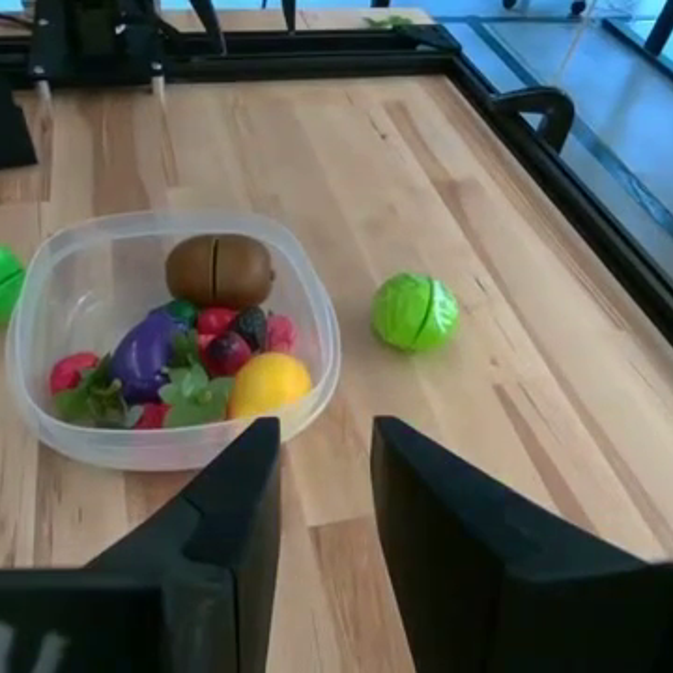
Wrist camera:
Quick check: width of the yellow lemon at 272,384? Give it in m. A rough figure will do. 0.04
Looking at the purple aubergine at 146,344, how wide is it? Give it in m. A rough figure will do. 0.03
